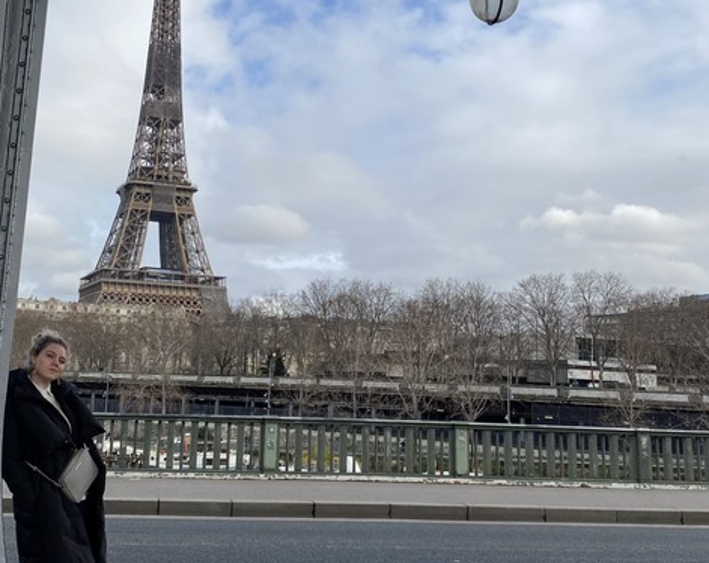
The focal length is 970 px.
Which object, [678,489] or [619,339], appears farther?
[619,339]

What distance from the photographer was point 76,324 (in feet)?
268

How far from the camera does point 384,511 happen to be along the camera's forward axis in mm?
11445

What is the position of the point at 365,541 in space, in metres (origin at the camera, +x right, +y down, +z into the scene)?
(0.11, 2.48, 9.48)

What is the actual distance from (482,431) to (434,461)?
2.74 ft

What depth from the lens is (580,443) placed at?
46.7 feet

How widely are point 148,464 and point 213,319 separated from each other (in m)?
64.7

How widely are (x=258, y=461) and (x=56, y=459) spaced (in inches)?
409

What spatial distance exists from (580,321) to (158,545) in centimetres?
6099

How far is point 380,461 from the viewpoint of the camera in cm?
1428

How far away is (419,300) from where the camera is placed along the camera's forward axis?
67120mm

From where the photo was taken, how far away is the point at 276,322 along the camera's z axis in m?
73.7

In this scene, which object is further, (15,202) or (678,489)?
(678,489)

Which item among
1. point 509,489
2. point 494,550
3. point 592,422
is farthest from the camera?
point 592,422

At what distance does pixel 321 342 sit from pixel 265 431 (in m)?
53.9

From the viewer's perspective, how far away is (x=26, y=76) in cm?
405

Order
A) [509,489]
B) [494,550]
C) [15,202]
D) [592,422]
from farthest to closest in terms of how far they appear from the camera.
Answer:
[592,422], [509,489], [494,550], [15,202]

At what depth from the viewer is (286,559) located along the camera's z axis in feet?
27.1

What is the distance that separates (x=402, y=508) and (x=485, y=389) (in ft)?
151

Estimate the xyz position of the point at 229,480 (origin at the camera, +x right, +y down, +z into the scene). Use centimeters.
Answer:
(-170, 274, 1375)

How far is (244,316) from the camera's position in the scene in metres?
79.1

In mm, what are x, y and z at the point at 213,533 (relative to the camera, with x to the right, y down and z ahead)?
(-1363, 2446, 9745)
